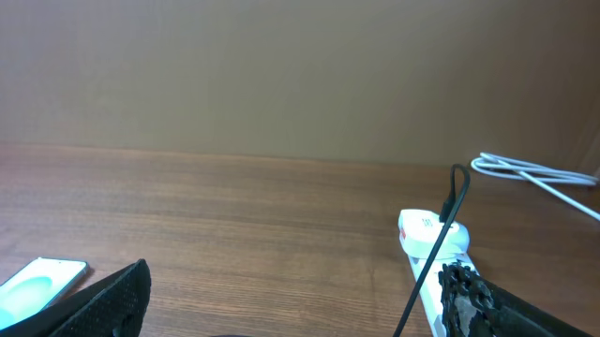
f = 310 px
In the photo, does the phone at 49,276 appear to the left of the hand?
Yes.
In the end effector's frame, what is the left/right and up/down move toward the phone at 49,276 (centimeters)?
26.7 cm to the left / 17.0 cm down.
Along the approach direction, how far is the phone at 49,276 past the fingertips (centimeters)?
Approximately 17.2 cm.
